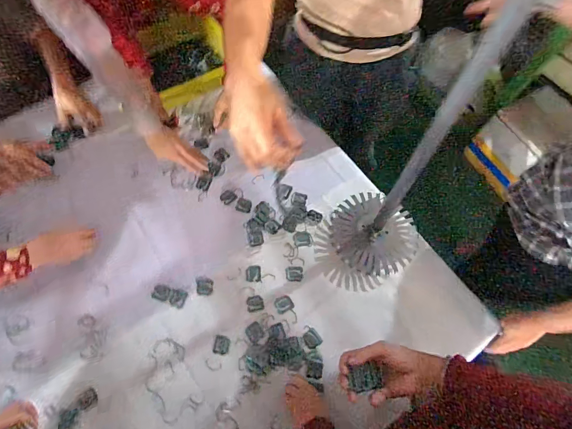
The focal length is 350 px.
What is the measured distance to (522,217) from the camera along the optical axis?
766mm

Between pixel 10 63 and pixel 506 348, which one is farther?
pixel 10 63

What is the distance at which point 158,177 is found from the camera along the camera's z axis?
35.71 inches

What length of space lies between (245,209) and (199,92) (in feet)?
1.300

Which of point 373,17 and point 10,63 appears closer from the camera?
point 373,17

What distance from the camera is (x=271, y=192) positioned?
3.023 feet

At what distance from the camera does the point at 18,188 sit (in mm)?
851

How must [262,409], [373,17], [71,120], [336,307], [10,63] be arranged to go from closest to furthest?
[373,17], [262,409], [336,307], [71,120], [10,63]

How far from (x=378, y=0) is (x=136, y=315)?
834 mm

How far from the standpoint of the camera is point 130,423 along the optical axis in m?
0.744

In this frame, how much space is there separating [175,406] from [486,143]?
1.552 meters

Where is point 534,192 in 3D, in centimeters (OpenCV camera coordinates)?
(51.6, -4.6, 73.4)

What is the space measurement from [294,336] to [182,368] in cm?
25.7

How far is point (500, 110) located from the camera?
149.3 centimetres

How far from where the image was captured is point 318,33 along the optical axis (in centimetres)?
76.9

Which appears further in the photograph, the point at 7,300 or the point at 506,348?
the point at 506,348

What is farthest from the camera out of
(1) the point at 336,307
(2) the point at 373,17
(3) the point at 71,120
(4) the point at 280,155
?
(3) the point at 71,120

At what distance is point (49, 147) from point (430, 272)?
41.03 inches

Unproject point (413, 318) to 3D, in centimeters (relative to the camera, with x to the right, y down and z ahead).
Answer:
(31.3, 25.6, 87.2)

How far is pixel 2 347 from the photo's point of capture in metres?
0.802

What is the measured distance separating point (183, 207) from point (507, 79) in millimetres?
1441

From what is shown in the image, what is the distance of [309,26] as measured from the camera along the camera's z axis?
0.767m

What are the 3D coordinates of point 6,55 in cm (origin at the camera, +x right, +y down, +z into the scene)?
(-87.8, -50.0, 107.2)
